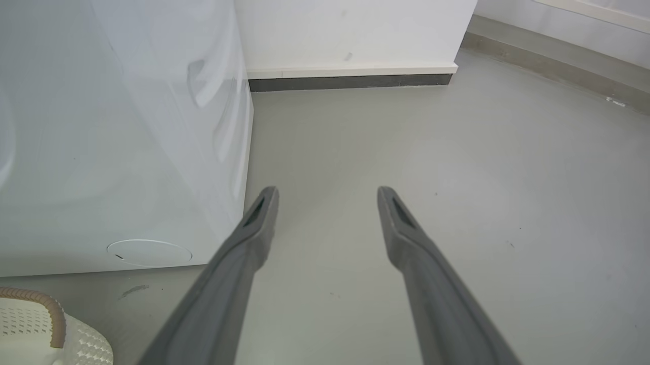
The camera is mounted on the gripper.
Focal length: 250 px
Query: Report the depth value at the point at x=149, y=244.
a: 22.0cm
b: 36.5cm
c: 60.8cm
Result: b
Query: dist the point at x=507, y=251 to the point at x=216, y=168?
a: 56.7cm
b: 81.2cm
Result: a
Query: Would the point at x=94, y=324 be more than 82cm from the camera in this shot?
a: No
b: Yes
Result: a
